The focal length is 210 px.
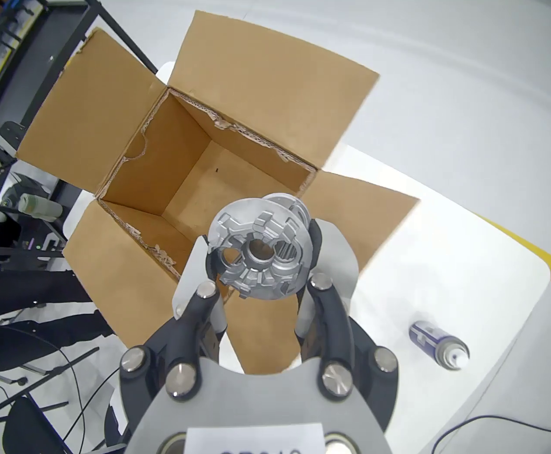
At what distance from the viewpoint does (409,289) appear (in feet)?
1.196

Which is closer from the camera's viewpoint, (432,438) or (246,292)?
(246,292)

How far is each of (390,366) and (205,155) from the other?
511 millimetres

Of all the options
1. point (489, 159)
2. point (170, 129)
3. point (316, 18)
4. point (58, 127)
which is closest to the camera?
point (58, 127)

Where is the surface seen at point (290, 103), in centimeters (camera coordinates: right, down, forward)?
(1.9, -15.9, 26.6)

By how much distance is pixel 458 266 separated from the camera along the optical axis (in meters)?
0.354

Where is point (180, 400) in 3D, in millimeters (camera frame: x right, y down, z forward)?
(-24, 44, 51)

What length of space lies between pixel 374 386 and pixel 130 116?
44.8cm

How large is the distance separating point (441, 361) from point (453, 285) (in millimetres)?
143

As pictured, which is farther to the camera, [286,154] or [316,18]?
[316,18]

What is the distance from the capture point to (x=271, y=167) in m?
0.373

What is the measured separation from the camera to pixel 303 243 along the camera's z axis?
0.108 m

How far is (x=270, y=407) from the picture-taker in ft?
0.167

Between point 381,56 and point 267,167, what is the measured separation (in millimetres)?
1245

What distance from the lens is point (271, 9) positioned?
131.1 cm

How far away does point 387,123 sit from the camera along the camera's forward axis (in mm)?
1024

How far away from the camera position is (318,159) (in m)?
0.260

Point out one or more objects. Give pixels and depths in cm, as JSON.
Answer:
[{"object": "white-and-purple spray can", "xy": [439, 346], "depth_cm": 27.1}]
